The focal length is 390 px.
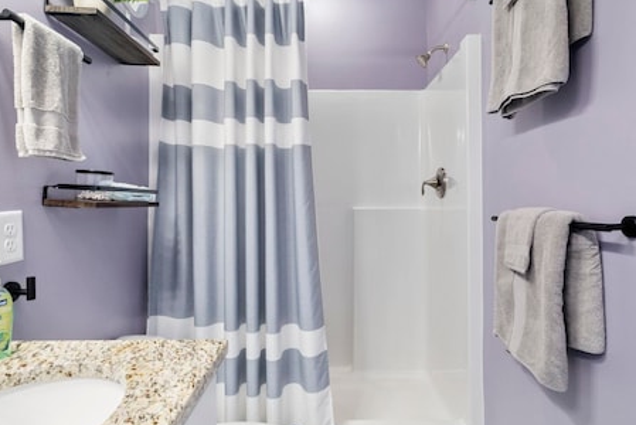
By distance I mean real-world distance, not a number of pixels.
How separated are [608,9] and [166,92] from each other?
4.69ft

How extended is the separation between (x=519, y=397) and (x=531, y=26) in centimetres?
116

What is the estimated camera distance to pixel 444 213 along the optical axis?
195 cm

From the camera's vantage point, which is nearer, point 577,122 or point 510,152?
point 577,122

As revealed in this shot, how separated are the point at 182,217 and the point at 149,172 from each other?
0.25m

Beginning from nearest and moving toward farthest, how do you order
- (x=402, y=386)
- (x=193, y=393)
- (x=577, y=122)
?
1. (x=193, y=393)
2. (x=577, y=122)
3. (x=402, y=386)

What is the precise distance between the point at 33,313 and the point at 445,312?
1.67 metres

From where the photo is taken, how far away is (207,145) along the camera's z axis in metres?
1.52

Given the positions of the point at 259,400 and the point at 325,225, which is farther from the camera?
the point at 325,225

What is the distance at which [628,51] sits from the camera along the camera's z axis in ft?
2.66

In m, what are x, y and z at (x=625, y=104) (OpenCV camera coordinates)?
(0.67, -0.23, 0.82)

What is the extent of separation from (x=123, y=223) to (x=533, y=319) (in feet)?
4.56

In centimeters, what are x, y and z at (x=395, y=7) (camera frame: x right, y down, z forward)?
(49, -129, 245)

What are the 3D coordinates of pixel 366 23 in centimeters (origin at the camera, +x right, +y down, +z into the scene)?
(31, -119, 245)

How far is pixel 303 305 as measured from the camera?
1496 millimetres

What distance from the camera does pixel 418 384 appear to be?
7.04ft

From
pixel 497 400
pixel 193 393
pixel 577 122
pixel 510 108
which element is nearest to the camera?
pixel 193 393

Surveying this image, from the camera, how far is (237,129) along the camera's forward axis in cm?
153

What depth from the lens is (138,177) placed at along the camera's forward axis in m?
1.53

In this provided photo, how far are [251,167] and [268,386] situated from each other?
853 mm

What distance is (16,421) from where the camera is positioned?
66 centimetres

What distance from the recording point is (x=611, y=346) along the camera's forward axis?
2.81 feet

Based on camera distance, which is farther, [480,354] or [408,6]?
[408,6]
